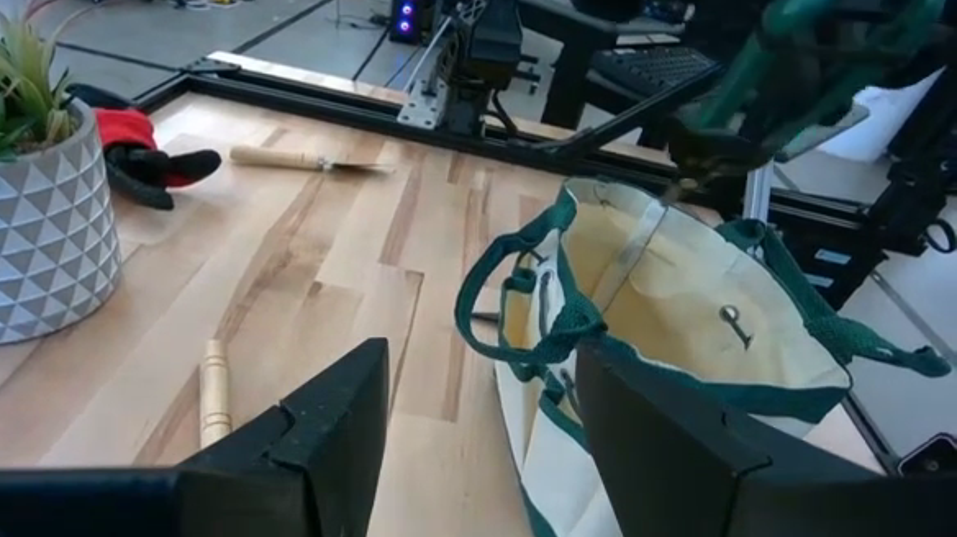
What's the left-right separation from the fingertips to the bag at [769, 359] in metres? right: 0.158
How far should I advance the hand so its fingertips are level with the dark green handle strap at [843, 334] in metres? 0.115
Teleop check — nudging the hand 0.09 m forward, would it still be short of the bag? True or false? True
what sideways move puts the gripper in line with the dark green handle strap at [843, 334] in metres? right: 0.171
